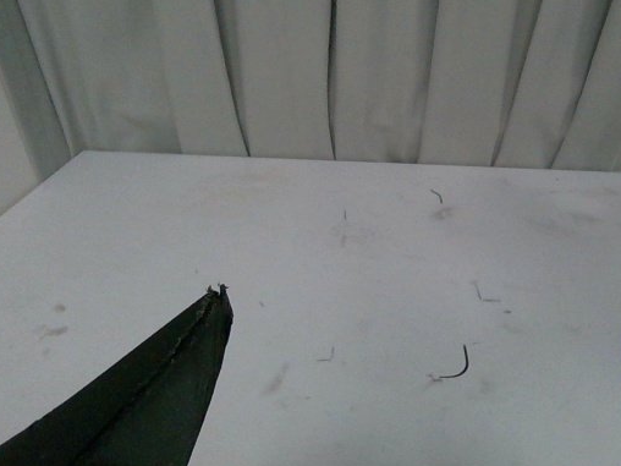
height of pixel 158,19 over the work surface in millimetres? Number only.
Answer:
198
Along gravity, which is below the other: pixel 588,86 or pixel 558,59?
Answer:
pixel 588,86
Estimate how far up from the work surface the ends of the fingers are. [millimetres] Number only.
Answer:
257
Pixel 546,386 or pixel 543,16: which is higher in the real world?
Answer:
pixel 543,16
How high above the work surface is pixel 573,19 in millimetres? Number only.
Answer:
216
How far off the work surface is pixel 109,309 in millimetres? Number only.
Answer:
0
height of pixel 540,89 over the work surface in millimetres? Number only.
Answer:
127
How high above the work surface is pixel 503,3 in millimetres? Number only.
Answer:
231
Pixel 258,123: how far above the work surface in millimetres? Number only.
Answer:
61
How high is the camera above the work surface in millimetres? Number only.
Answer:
327
